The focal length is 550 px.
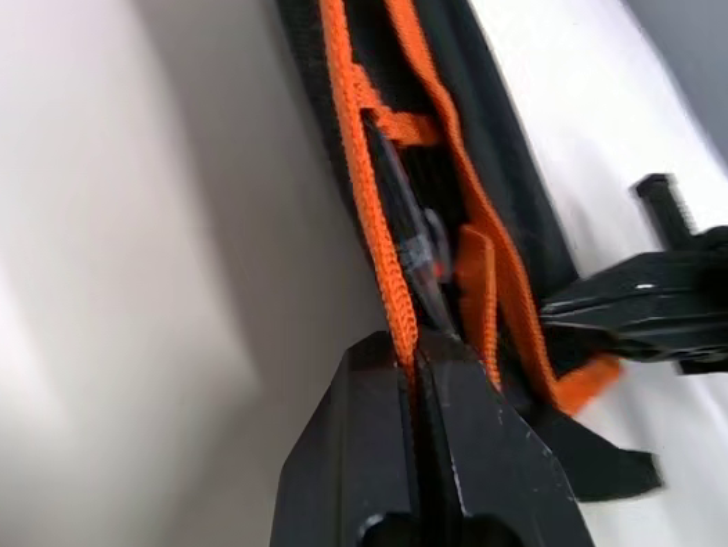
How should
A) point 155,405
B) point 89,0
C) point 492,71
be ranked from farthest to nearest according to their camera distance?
point 492,71 > point 89,0 > point 155,405

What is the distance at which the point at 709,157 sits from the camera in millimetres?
545

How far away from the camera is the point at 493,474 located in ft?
0.202

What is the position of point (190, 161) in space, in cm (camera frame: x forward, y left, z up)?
(11.5, 3.7, 2.4)

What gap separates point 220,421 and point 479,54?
0.151m

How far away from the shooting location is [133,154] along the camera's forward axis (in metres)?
0.107

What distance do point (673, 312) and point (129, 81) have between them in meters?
0.159

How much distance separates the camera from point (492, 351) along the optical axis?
0.135 metres

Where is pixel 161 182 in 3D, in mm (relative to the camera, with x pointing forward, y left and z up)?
(108, 40, 18)

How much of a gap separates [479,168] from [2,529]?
143 millimetres

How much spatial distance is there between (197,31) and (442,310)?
3.50 inches

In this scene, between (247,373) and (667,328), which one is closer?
(247,373)

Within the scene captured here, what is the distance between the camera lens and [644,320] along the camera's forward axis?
6.34 inches

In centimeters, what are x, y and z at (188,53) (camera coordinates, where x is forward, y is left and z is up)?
(12.7, 4.1, 5.1)

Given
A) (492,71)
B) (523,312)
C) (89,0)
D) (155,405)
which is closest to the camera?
(155,405)

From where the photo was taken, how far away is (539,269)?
0.179 metres

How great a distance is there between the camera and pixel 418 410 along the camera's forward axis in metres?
0.076

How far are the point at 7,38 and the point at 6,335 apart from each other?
0.058m

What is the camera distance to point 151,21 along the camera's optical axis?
0.409 feet

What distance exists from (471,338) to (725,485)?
0.178m

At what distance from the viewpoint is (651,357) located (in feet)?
0.558

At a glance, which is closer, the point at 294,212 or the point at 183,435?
the point at 183,435

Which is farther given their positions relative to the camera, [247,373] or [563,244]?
[563,244]
